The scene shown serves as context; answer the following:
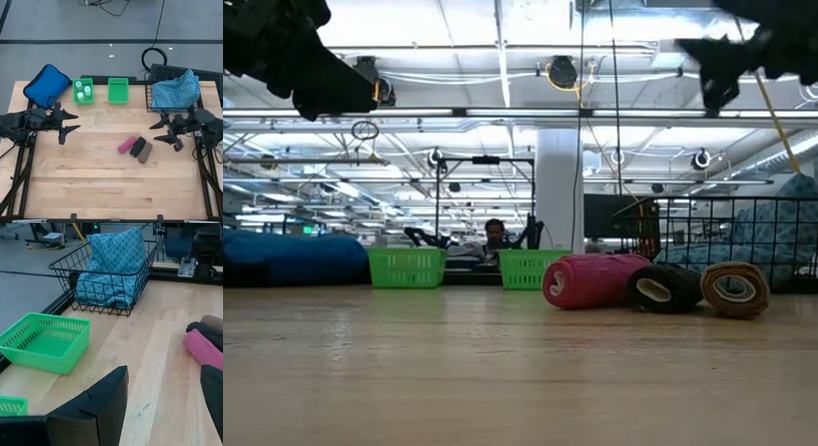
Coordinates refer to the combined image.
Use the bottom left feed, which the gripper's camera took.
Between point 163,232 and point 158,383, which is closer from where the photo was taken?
point 158,383

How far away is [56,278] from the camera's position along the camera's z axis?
2.98 m

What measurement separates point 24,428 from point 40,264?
376.6 cm

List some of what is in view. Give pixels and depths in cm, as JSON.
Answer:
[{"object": "rolls", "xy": [208, 349], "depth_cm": 33.3}]

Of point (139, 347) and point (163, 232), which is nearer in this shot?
point (139, 347)

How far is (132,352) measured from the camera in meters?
0.41

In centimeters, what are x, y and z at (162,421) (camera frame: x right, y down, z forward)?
(7.5, 12.8, 28.5)

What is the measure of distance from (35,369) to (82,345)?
9.8 cm

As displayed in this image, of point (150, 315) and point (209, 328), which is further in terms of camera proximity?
point (150, 315)

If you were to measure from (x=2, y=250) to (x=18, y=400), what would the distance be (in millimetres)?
4765

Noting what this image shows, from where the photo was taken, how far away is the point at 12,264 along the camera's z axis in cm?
362.0

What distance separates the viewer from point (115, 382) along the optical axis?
8.2cm

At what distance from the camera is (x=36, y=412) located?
33.2 cm

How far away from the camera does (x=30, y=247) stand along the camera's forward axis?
4299mm

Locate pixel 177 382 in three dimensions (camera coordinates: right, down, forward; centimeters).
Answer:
(11.5, 8.4, 33.4)

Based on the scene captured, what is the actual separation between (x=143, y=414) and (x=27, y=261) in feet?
12.85

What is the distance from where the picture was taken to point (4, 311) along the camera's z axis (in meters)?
2.39

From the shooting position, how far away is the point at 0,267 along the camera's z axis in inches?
138.97
